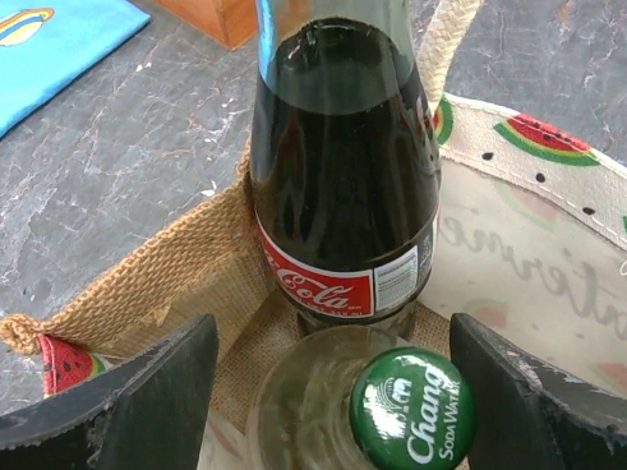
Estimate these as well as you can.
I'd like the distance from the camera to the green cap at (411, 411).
approx. 9.5 centimetres

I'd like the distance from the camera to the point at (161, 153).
approx. 34.5 centimetres

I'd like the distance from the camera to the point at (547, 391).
approx. 8.5 centimetres

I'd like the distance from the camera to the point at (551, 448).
approx. 7.7 centimetres

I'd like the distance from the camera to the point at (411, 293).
approx. 16.3 centimetres

